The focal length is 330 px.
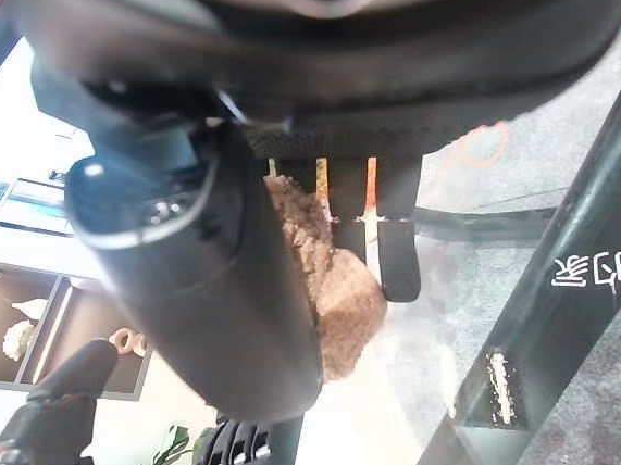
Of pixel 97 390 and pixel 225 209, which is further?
pixel 97 390

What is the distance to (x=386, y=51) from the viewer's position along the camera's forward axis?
0.048 m

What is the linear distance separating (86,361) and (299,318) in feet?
0.506

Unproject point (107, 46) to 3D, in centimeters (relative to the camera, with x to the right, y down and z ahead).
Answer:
(-2.7, -2.5, 4.6)

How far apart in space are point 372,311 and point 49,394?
0.521 ft

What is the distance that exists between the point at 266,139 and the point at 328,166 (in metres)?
0.031

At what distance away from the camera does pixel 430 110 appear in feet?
0.187

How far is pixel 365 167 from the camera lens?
0.346 feet

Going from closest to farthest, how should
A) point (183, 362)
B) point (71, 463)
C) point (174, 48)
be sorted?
point (174, 48) → point (183, 362) → point (71, 463)

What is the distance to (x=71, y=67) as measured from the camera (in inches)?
1.91

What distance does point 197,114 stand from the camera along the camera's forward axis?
56 millimetres

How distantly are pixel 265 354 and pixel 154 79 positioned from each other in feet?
0.189

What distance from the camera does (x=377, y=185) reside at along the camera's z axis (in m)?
0.111

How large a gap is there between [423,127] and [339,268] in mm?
51

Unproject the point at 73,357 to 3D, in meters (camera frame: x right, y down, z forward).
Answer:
(-0.126, 0.067, 0.173)

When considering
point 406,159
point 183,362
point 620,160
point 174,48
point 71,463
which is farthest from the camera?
point 620,160

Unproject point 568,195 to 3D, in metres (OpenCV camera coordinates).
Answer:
(0.195, -0.028, 0.247)

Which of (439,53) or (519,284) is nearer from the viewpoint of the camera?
(439,53)

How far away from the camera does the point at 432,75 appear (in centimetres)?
5.1

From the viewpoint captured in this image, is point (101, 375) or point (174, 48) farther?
point (101, 375)

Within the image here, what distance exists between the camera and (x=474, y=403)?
300 mm

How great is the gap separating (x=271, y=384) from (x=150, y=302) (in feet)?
0.124

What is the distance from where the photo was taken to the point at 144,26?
0.044 meters
